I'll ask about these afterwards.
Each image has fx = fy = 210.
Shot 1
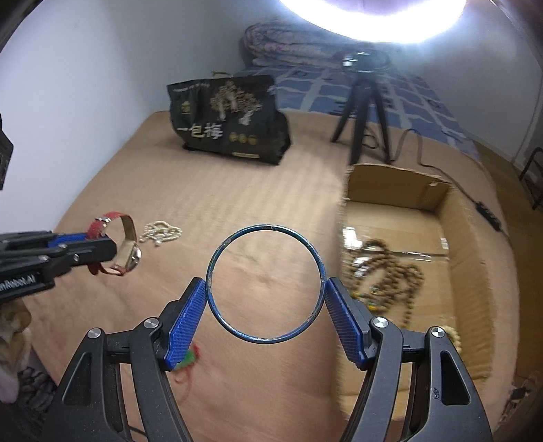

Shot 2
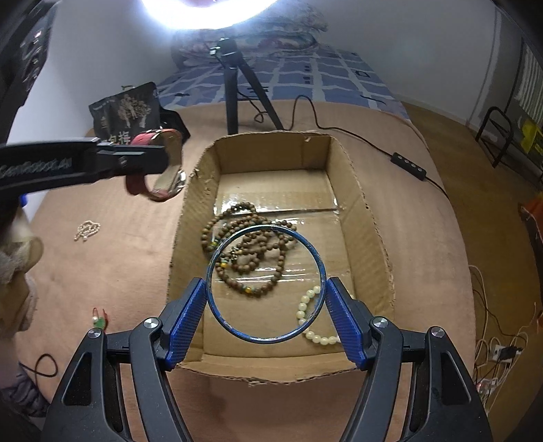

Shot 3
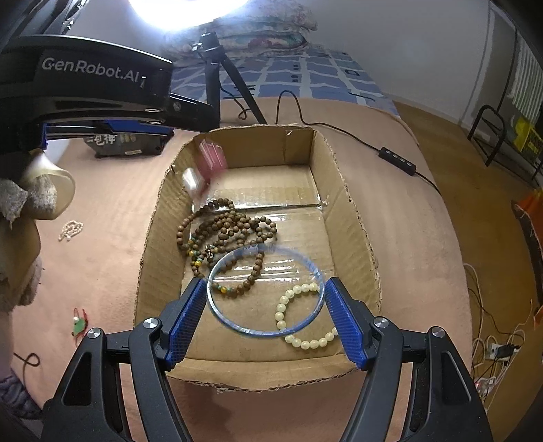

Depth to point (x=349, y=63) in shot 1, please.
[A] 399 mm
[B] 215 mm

B

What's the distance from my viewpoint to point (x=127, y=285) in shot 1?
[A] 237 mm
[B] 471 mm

A

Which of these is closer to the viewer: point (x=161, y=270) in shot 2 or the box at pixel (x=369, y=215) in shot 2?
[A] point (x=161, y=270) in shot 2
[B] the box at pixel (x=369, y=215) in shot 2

B

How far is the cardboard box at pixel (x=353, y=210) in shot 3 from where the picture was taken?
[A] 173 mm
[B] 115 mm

A

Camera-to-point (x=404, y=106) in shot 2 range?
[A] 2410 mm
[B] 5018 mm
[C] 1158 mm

C

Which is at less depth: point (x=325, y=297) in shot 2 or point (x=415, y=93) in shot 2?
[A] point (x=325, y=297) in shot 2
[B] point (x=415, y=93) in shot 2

A

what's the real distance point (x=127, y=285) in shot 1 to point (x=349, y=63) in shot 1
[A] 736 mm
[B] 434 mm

B

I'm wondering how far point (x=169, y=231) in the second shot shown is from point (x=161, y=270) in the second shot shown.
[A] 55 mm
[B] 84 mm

A

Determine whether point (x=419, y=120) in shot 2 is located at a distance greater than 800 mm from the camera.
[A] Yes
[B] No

A

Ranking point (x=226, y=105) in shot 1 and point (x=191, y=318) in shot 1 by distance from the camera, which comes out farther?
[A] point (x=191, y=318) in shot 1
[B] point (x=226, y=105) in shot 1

B

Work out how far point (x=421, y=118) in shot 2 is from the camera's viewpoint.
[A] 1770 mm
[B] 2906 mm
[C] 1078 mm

C

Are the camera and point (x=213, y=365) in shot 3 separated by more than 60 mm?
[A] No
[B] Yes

B

